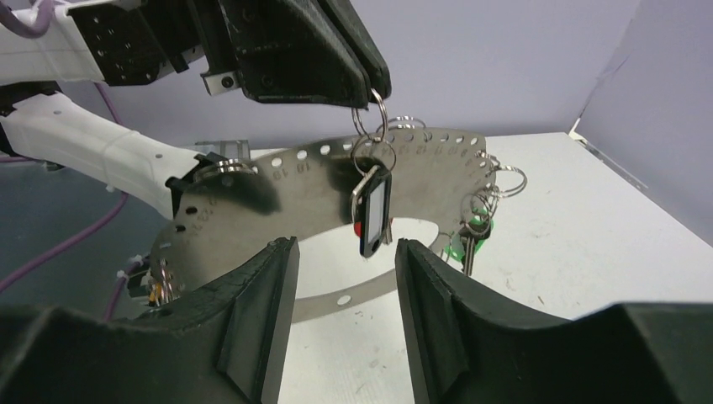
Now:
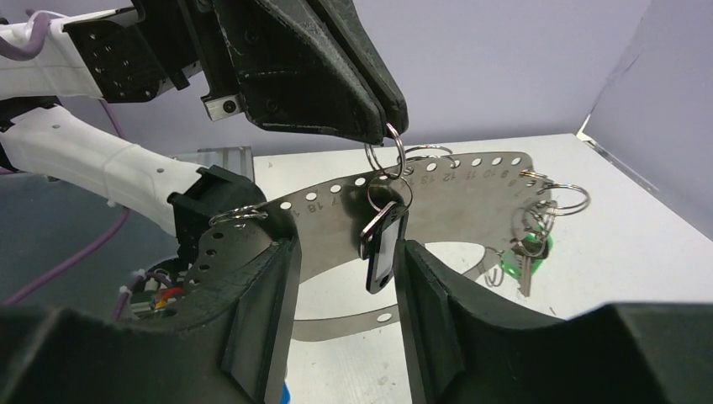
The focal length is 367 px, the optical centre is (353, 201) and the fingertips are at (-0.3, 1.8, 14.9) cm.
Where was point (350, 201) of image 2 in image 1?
[335, 166]
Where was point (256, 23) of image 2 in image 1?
[253, 1]
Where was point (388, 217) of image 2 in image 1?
[374, 180]
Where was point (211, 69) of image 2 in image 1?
[210, 47]
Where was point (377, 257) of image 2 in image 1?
[368, 221]
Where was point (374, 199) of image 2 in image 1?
[359, 163]
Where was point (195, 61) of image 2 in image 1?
[194, 45]
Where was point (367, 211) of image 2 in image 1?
[351, 178]
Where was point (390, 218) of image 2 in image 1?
[376, 181]
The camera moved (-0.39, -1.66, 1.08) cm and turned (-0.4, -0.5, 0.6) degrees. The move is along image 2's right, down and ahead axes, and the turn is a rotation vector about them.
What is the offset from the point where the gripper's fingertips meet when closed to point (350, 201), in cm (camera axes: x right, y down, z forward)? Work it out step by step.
Same point in image 1: (335, 166)
Lens distortion: small
With the camera's turn undone = (335, 166) rotated by (0.4, 0.5, -0.6) degrees = (338, 164)
Parallax in y = 164 - 201 = -37 px
Pixels from centre = 164 - 201 = -37 px
Depth = (focal length * move down - pixels from centre * move ahead) / parallax = (367 * (-1.66) - (-37) * 1.08) / (-37) = (-609.22 - (-39.96)) / (-37) = -569.26 / (-37) = 15.4 cm
Right of the camera = (x - centre x) * depth / focal length = (350 - 353) * 15.4 / 367 = -0.1 cm
Down from the camera = (y - centre y) * depth / focal length = (201 - 201) * 15.4 / 367 = 0.0 cm
From the fingertips = (right, down, depth) - fingertips = (-0.1, 0.0, 15.4) - (-0.3, 1.8, 14.9) = (0.2, -1.8, 0.5) cm
Would closing now pinch that exact spot? no
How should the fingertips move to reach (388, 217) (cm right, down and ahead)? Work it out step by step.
Same point in image 1: (374, 180)
Lens distortion: small
With the camera's turn undone = (374, 180) rotated by (0.4, 0.5, -0.6) degrees = (377, 177)
Parallax in y = 177 - 217 = -40 px
Pixels from centre = 177 - 201 = -24 px
Depth = (focal length * move down - pixels from centre * move ahead) / parallax = (367 * (-1.66) - (-24) * 1.08) / (-40) = (-609.22 - (-25.92)) / (-40) = -583.3 / (-40) = 14.6 cm
Right of the camera = (x - centre x) * depth / focal length = (388 - 353) * 14.6 / 367 = 1.4 cm
Down from the camera = (y - centre y) * depth / focal length = (217 - 201) * 14.6 / 367 = 0.6 cm
From the fingertips = (right, down, depth) - fingertips = (1.4, 0.6, 14.6) - (-0.3, 1.8, 14.9) = (1.7, -1.2, -0.3) cm
Would closing now pinch that exact spot? maybe
